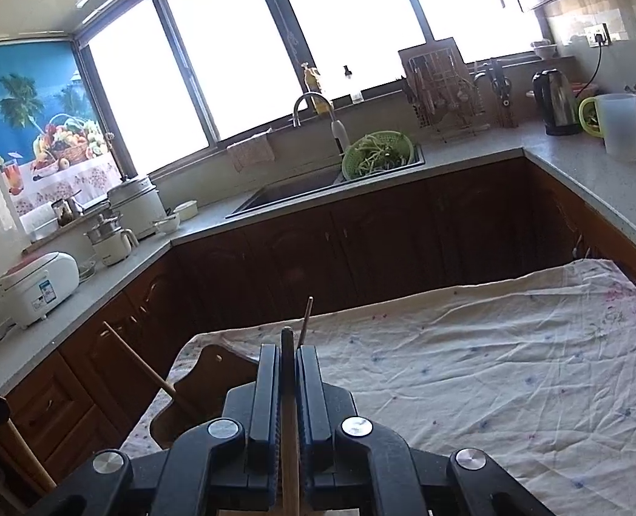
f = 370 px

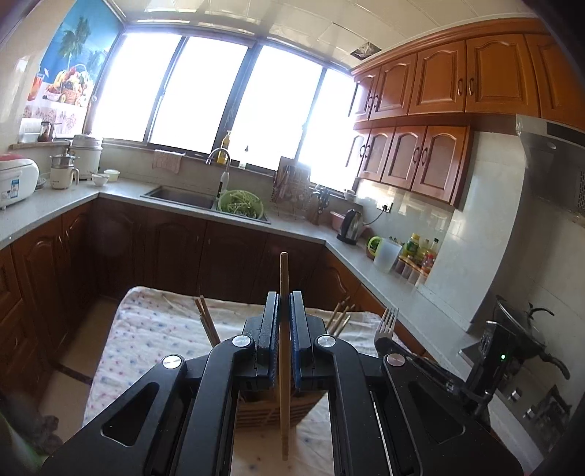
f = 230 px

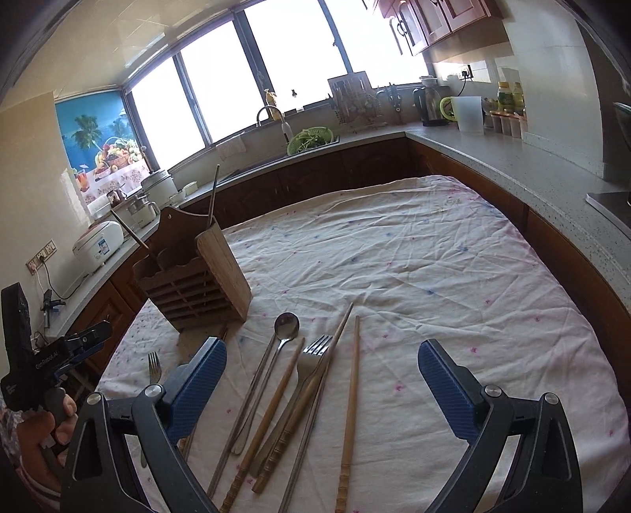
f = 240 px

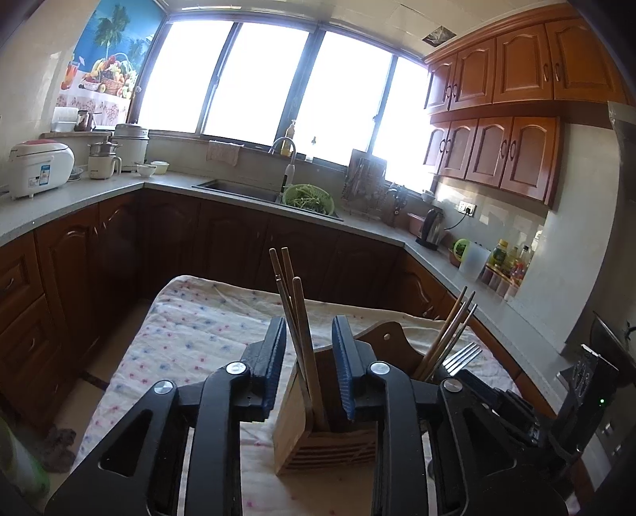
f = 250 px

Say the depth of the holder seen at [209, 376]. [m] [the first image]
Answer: About 0.34 m.
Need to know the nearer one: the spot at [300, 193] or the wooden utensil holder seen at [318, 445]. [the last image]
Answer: The wooden utensil holder seen at [318, 445].
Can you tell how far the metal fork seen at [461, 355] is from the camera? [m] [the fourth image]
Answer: About 0.47 m.
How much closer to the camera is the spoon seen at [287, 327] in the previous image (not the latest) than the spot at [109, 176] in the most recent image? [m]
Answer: 0.62 m.
